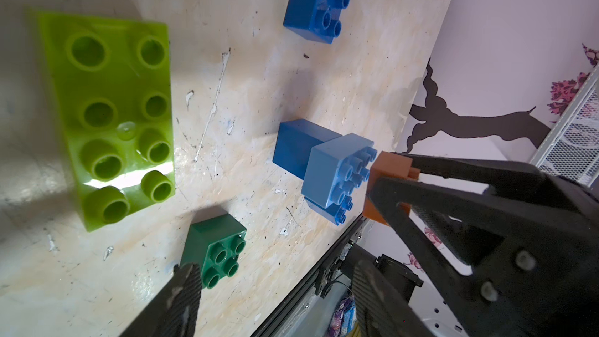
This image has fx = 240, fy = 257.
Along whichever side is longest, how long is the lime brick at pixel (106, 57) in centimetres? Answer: 6.1 centimeters
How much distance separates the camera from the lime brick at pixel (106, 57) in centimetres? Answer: 6.4 centimeters
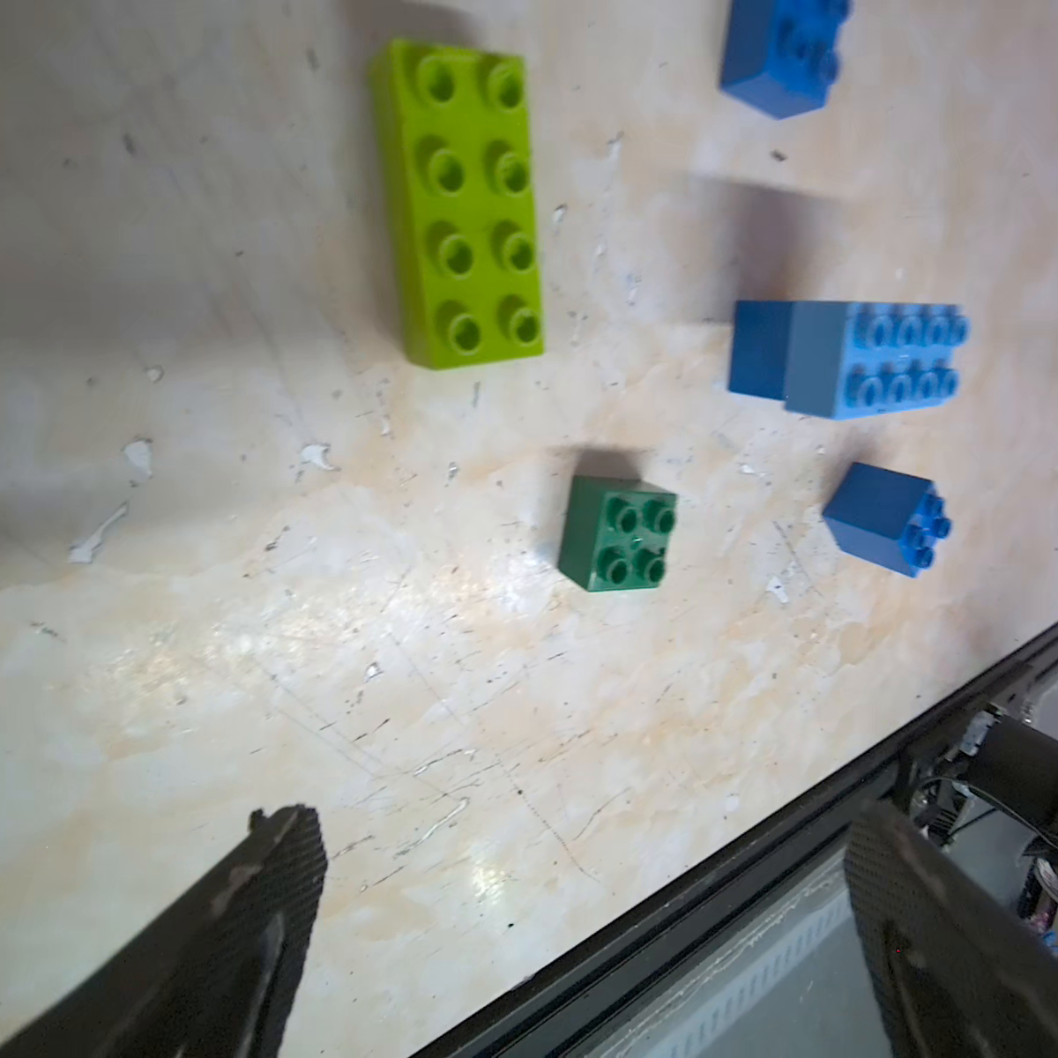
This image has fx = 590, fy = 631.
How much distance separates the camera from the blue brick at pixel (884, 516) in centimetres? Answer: 26.5 centimeters
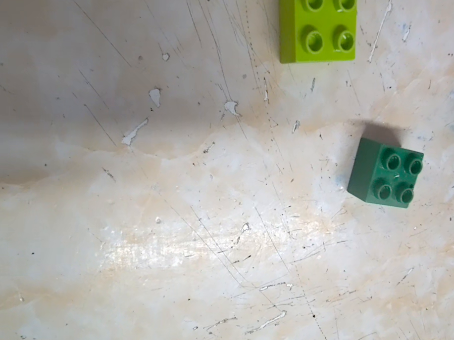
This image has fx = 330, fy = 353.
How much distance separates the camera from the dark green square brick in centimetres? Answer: 18.3 centimeters
